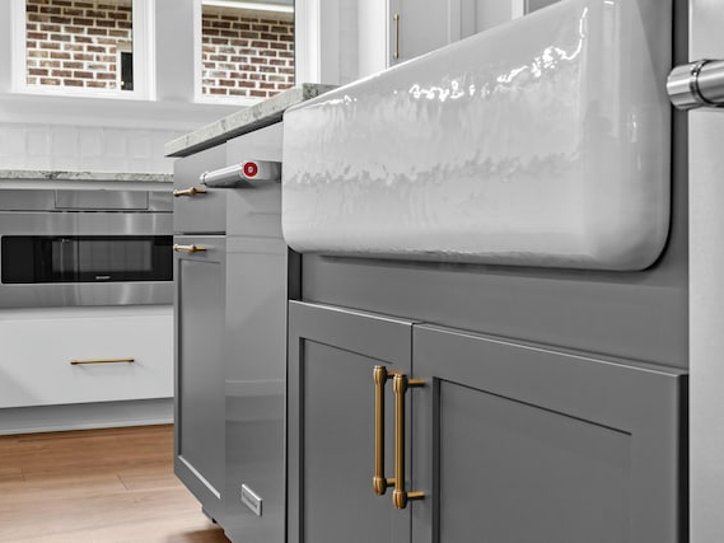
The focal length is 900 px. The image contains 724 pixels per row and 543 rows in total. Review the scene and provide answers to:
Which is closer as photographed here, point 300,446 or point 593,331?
point 593,331

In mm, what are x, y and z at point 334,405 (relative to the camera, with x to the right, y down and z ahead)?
(-40, 189, 1279)

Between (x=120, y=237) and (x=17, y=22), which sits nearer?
(x=120, y=237)

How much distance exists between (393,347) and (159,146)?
10.8ft

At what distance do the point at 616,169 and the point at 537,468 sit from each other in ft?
1.00

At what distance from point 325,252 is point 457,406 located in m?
0.38

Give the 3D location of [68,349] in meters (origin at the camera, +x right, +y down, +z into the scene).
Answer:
(-1.07, 0.28, 3.29)

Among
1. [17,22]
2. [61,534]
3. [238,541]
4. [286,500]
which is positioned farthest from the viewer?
[17,22]

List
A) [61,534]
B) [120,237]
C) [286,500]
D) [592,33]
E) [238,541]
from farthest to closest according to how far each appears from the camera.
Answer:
[120,237] > [61,534] > [238,541] > [286,500] > [592,33]

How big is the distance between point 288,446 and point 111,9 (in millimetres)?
3337

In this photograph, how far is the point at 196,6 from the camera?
4.31m

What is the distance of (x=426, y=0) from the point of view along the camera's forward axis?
396 centimetres

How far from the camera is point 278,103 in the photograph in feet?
4.75

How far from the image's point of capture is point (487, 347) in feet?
2.95

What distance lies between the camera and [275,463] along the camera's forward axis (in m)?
1.50

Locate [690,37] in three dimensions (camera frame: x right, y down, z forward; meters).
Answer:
(0.24, -0.17, 0.64)

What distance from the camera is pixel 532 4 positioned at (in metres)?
2.49

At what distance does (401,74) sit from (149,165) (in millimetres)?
3314

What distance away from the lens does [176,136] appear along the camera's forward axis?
4189mm

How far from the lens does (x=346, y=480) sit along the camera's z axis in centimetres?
123

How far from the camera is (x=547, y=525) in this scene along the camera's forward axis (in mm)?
829

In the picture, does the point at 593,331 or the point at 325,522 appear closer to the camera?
the point at 593,331

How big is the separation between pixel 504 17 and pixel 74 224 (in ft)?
5.85
